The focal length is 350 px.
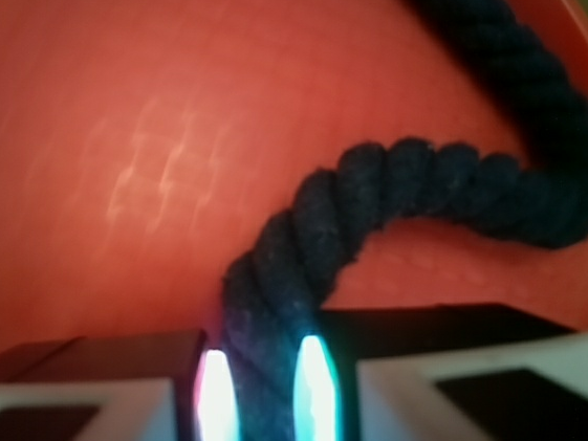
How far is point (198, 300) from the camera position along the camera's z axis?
0.09m

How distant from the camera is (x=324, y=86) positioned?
104 mm

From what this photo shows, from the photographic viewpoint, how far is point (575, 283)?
0.410 feet

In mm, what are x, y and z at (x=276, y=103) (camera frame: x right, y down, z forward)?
(-5, -34, 98)

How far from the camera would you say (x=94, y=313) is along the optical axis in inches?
3.03

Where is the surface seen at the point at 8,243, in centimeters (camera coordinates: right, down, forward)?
(-6.7, 0.6, 7.3)

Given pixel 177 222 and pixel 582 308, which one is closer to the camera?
pixel 177 222

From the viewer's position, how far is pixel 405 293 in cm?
10.2

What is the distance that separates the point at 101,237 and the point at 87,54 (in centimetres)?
4.9

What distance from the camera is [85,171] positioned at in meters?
0.08

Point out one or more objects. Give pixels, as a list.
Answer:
- blue rope (448, 181)

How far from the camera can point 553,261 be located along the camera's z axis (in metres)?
0.12

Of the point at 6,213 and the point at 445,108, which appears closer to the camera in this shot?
the point at 6,213

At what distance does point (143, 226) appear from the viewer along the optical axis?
3.27 inches

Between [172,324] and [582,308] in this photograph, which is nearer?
[172,324]

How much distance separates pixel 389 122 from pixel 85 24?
9.2 centimetres

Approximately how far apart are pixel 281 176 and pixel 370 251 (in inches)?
1.31

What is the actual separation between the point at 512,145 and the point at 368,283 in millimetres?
66
